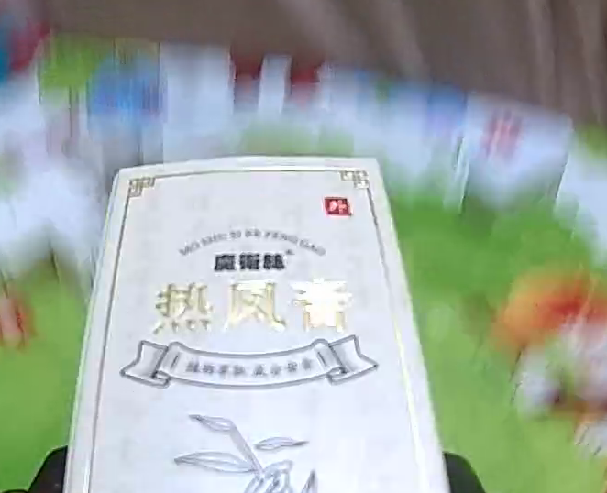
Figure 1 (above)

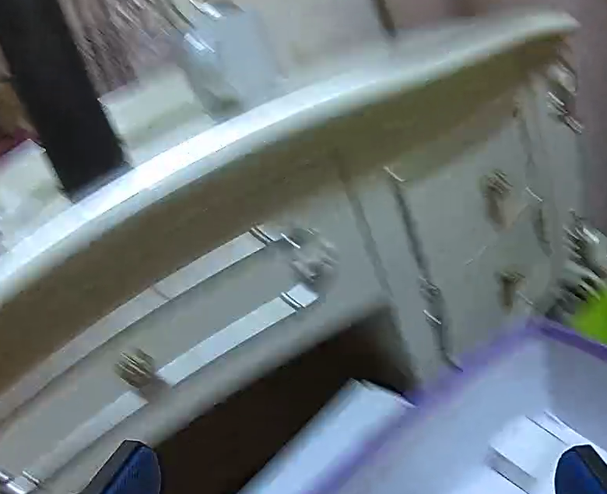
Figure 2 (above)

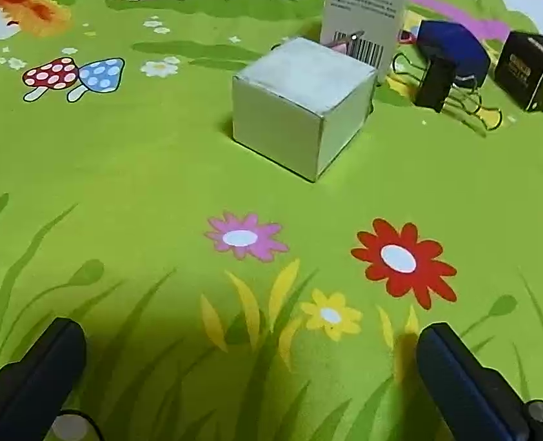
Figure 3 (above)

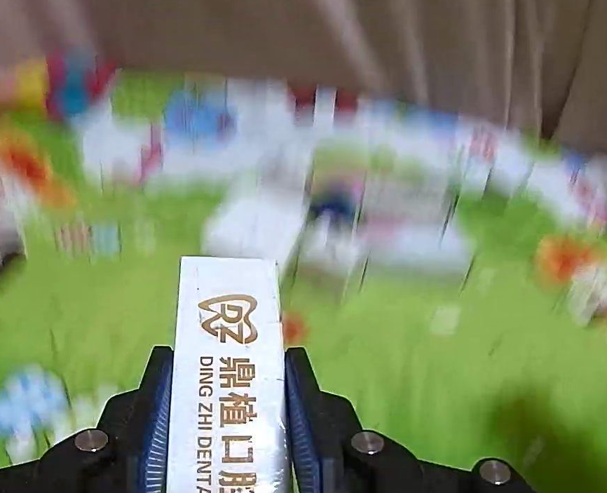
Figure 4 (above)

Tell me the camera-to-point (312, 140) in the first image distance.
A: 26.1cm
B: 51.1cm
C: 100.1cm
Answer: B
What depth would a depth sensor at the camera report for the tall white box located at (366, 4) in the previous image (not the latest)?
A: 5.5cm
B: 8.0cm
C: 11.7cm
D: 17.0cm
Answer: D
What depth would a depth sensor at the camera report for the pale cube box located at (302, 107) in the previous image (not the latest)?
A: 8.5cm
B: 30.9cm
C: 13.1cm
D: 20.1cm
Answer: C
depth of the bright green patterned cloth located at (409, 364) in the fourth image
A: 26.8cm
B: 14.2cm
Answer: A
